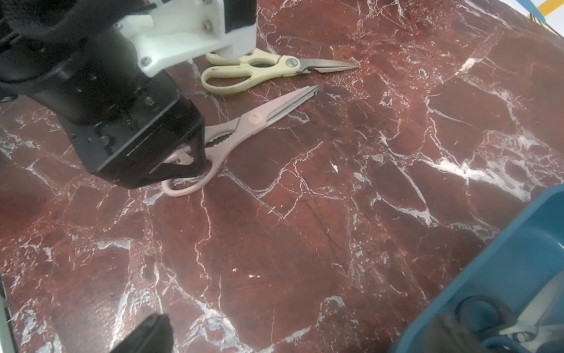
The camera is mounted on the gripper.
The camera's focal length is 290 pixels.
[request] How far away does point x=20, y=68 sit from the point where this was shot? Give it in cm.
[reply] I'd say 13.4 cm.
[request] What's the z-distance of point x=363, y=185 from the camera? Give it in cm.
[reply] About 29.7 cm.
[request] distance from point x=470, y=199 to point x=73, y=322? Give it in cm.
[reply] 37.0 cm
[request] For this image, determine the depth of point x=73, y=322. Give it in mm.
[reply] It's roughly 247 mm from the lens.
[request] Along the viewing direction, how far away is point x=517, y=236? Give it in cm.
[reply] The camera is 26.6 cm from point x=517, y=236.
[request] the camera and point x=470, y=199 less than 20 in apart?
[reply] yes
